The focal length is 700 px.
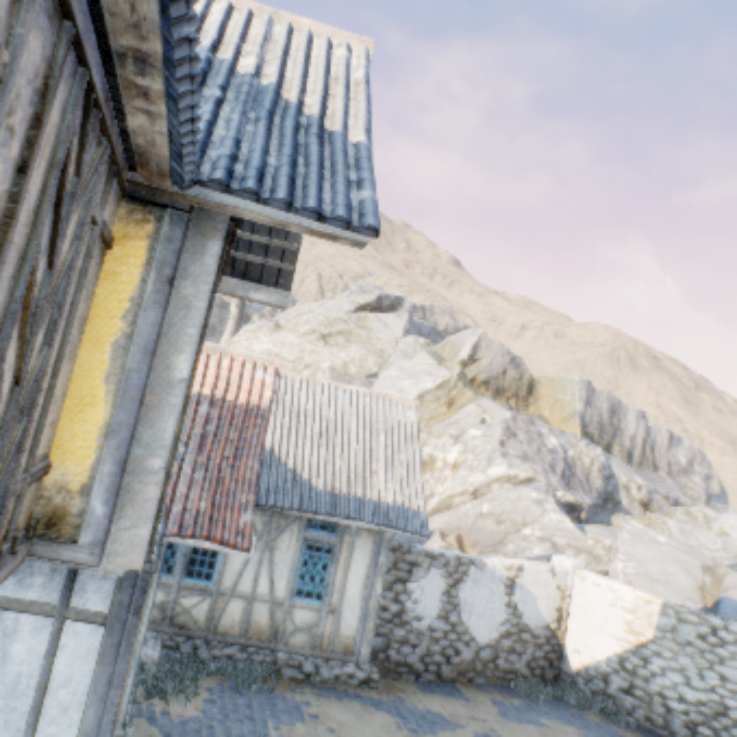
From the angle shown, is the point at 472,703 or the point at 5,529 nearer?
the point at 5,529

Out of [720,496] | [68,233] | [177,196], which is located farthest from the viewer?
[720,496]

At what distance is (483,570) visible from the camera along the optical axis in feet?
59.6

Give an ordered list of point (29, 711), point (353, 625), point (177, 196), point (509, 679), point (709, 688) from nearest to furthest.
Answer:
1. point (177, 196)
2. point (29, 711)
3. point (353, 625)
4. point (709, 688)
5. point (509, 679)

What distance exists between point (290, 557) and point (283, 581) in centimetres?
52

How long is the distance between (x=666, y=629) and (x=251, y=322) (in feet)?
126

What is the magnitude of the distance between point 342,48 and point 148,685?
38.3 ft

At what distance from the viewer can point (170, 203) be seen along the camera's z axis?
18.2 ft

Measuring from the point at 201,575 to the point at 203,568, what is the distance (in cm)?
14

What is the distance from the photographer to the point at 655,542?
22.6 m

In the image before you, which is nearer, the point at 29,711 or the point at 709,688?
the point at 29,711

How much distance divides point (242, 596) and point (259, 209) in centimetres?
1194

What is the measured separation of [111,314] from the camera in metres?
5.46

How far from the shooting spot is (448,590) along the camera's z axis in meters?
17.6

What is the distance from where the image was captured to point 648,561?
70.6 ft

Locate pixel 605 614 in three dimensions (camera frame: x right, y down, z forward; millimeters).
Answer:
(6023, 6188, 18991)

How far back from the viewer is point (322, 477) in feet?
53.3

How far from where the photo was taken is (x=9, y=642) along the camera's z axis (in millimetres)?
5773

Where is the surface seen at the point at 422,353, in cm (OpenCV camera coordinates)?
(314, -111, 4194)

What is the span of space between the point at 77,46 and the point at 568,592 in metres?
19.2

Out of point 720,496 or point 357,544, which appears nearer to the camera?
point 357,544

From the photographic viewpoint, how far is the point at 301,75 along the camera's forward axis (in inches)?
279

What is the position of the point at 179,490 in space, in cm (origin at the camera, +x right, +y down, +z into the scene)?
(-299, 185, 1098)
